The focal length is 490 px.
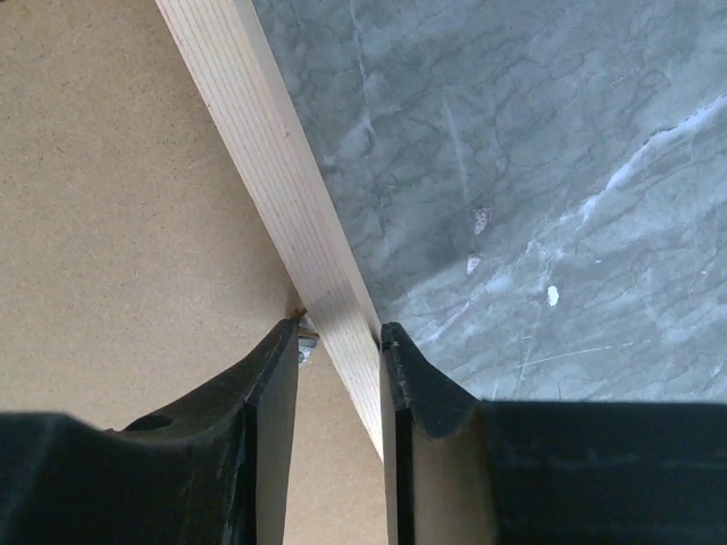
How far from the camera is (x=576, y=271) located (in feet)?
0.523

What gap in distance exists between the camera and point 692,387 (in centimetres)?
19.1

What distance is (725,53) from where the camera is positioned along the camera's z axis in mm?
126

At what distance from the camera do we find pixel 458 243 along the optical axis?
152 millimetres

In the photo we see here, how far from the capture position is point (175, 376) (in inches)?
6.55

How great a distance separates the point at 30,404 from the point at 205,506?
0.489 ft

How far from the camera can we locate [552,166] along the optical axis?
0.140 m

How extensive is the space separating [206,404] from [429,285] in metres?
0.093

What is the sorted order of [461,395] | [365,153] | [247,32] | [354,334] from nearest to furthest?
[461,395], [247,32], [365,153], [354,334]

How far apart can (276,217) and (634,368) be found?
5.64 inches

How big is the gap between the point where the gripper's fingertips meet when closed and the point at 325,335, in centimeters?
0.9

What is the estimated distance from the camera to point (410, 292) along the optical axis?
0.527 feet

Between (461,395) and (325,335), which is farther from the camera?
(325,335)

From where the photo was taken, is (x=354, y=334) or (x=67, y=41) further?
(x=354, y=334)

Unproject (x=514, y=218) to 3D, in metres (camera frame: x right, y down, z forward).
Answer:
(0.045, -0.016, 0.148)

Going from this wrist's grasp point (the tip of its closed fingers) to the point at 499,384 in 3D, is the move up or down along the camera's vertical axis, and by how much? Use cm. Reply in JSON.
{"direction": "down", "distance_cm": 2.4}

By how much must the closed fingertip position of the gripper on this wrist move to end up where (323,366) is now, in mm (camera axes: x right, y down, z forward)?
(-7, 13, 16)

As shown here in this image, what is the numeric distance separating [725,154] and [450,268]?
85mm

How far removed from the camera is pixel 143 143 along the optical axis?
0.129 metres

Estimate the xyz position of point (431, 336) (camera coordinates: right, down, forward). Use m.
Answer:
(0.023, 0.022, 0.171)

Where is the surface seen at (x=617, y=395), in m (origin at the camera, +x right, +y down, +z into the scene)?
(0.099, 0.048, 0.191)

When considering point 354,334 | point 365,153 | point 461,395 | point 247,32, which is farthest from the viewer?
point 354,334

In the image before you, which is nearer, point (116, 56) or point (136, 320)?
point (116, 56)

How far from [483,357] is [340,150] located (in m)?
0.091

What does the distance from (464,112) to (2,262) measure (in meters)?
0.138

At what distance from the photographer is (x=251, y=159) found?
0.422 ft

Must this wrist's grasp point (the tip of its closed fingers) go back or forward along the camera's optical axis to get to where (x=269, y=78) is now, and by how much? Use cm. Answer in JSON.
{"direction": "back", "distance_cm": 2.9}
